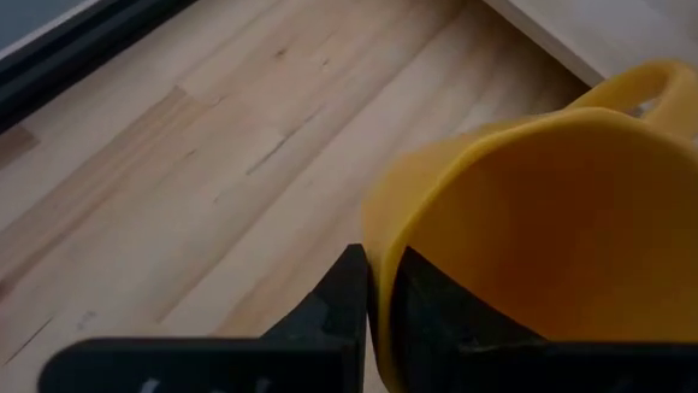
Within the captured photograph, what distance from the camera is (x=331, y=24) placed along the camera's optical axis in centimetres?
28.0

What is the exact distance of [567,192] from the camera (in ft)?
0.38

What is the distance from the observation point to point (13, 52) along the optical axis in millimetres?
208

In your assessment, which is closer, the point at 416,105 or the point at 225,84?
the point at 225,84

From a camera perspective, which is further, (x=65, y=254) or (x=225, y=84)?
(x=225, y=84)

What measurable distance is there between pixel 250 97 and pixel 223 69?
0.085 ft

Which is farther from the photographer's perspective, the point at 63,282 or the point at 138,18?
the point at 138,18

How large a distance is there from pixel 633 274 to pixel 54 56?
28.3 cm

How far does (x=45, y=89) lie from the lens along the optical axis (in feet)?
0.70

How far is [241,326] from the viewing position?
20.9 centimetres

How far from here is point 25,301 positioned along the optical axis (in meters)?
0.19

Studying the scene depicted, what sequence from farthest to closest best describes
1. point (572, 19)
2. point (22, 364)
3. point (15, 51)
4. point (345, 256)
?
1. point (572, 19)
2. point (15, 51)
3. point (22, 364)
4. point (345, 256)

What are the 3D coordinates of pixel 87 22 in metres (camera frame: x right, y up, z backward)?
(-0.150, 0.100, -0.221)

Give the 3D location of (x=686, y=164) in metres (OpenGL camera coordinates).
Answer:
(0.076, 0.007, -0.088)

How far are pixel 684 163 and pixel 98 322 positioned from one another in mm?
239

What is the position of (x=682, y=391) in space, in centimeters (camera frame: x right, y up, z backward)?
(3.1, -1.8, -3.6)

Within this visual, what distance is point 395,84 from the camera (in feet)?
0.91

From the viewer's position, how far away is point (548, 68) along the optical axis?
1.039 feet

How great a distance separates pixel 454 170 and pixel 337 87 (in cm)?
19.9

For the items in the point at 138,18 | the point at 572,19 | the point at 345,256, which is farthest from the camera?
the point at 572,19

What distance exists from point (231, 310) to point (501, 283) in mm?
141

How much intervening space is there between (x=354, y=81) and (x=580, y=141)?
19.6 centimetres

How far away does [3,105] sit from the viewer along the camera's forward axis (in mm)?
201
